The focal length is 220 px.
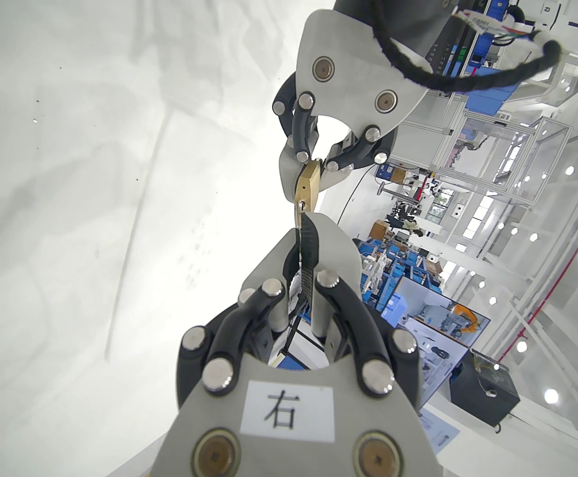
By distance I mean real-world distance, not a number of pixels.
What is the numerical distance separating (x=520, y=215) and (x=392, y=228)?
3232mm

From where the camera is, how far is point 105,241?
190 millimetres

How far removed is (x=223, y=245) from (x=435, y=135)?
127.95 inches

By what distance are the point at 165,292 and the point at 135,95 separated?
223mm

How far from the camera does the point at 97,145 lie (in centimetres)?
15.6

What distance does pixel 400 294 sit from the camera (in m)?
2.060

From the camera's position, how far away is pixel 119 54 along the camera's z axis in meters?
0.141

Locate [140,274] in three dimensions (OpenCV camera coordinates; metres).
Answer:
(-0.173, 0.054, 0.232)

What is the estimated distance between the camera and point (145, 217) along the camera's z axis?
0.694ft

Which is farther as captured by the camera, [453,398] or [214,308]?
[453,398]

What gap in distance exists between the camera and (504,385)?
241.3cm

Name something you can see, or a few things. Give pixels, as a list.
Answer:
- padlock (308, 184)
- keyhole (302, 207)

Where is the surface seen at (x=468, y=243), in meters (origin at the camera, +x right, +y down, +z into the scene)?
(4.842, 0.477, 5.783)

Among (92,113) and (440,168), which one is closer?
(92,113)

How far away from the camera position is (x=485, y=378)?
2466 millimetres

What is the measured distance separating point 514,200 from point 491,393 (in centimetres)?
251.3

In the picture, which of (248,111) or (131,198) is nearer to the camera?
(131,198)

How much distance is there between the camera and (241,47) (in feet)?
0.689
